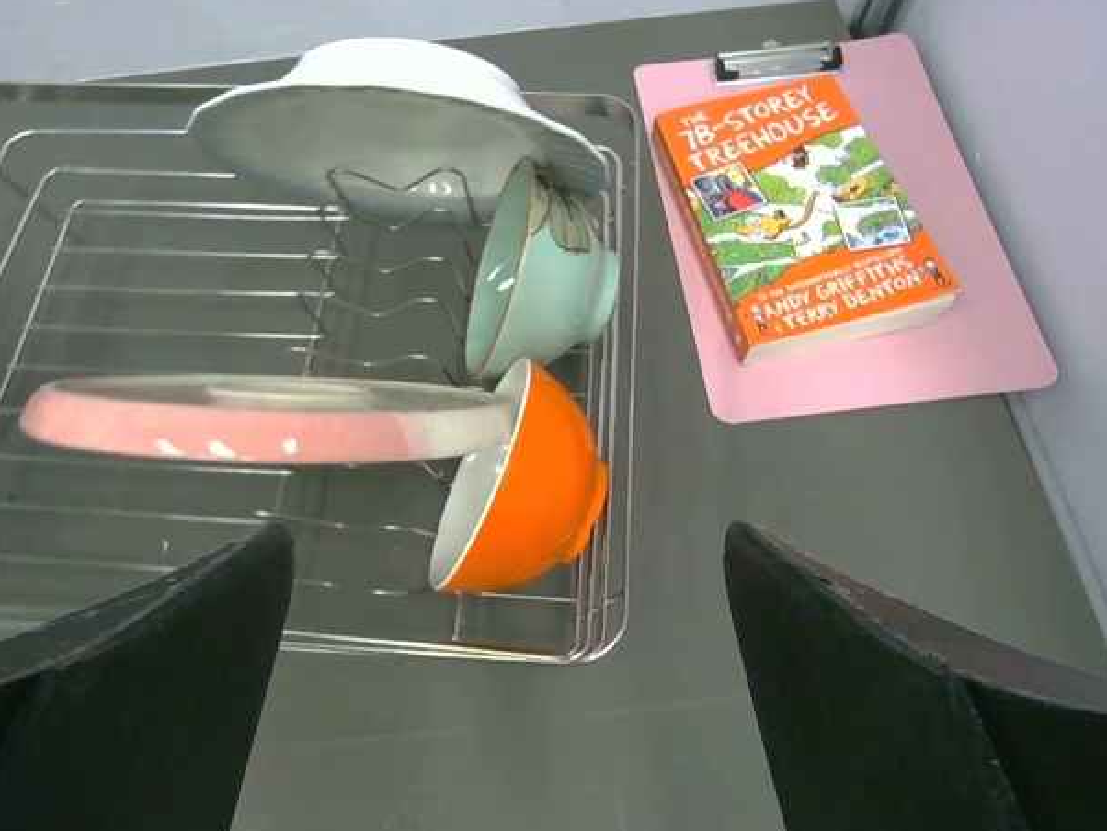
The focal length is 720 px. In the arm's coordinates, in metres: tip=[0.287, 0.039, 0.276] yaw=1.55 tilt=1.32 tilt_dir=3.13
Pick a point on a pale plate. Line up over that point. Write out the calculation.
Pale plate: at (388, 120)
Where the gripper would land: (541, 690)
Offset right in the image ≈ -0.076 m
Offset up in the image ≈ 0.276 m
Image right, in the arm's axes = (cos(yaw), sin(yaw)) = (cos(1.55), sin(1.55)) = (0.021, 1.000)
Image up, in the arm's axes = (-sin(yaw), cos(yaw)) = (-1.000, 0.021)
Move = offset right × image right + offset up × image up = -0.076 × (0.021, 1.000) + 0.276 × (-1.000, 0.021) = (-0.278, -0.070) m
Goal = tip + move = (0.287, 0.039) + (-0.278, -0.070) = (0.009, -0.031) m
Length of the move = √((-0.278)² + (-0.070)²) = 0.287 m
Lined up to begin with (within 0.02 m)? 0.287 ≥ 0.02, so no
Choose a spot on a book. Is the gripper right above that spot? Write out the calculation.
Book: at (793, 193)
Where the gripper would land: (541, 690)
Offset right in the image ≈ 0.171 m
Offset up in the image ≈ 0.305 m
Image right, in the arm's axes = (cos(yaw), sin(yaw)) = (cos(1.55), sin(1.55)) = (0.021, 1.000)
Image up, in the arm's axes = (-sin(yaw), cos(yaw)) = (-1.000, 0.021)
Move = offset right × image right + offset up × image up = 0.171 × (0.021, 1.000) + 0.305 × (-1.000, 0.021) = (-0.301, 0.177) m
Goal = tip + move = (0.287, 0.039) + (-0.301, 0.177) = (-0.014, 0.216) m
Length of the move = √((-0.301)² + 0.177²) = 0.349 m
Lined up (within 0.02 m)? 0.349 ≥ 0.02, so no
